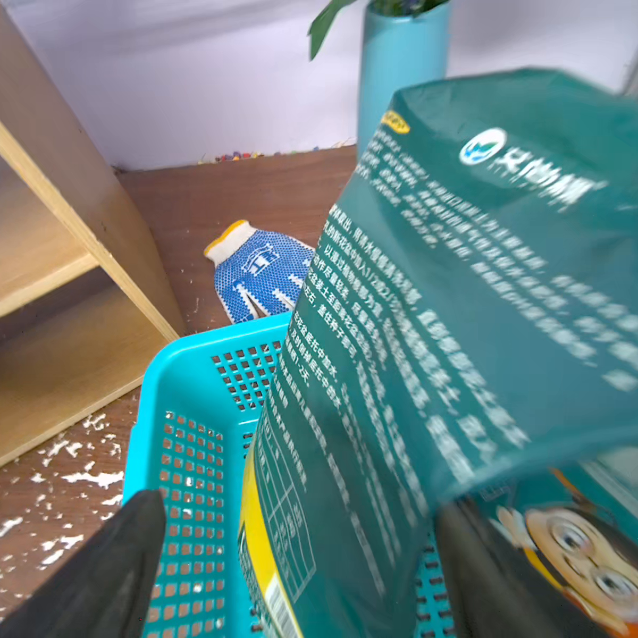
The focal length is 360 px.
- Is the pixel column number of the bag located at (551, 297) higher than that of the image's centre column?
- yes
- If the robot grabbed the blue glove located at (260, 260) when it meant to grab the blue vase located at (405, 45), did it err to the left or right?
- left
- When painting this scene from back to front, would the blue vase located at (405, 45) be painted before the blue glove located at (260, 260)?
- no
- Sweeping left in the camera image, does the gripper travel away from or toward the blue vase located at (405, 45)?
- away from
